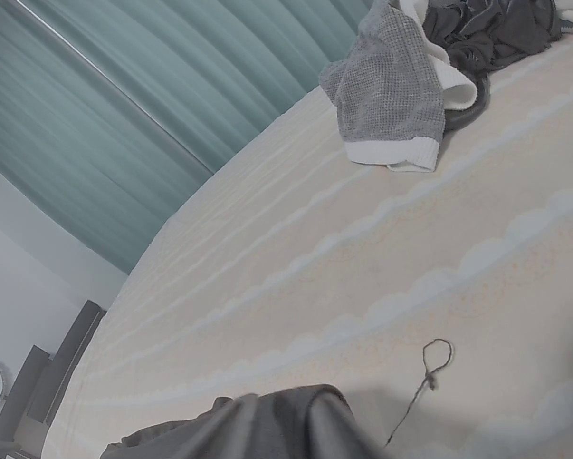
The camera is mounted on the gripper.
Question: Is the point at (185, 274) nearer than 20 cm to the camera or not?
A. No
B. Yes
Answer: A

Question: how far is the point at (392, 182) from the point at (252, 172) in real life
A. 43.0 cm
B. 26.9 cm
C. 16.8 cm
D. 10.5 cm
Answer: A

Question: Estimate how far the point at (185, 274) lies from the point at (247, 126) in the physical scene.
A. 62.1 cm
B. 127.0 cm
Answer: B

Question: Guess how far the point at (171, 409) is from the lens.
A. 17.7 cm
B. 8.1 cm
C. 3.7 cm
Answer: A

